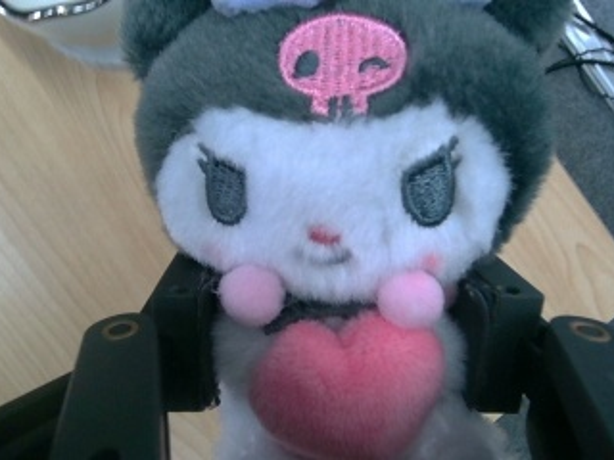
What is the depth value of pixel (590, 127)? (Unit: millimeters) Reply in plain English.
That's 1076 millimeters.
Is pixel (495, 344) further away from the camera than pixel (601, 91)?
no
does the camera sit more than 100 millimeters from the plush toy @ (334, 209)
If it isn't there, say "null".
no
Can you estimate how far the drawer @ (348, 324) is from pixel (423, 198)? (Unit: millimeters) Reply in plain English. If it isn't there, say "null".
null
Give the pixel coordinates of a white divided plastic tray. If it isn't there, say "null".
null
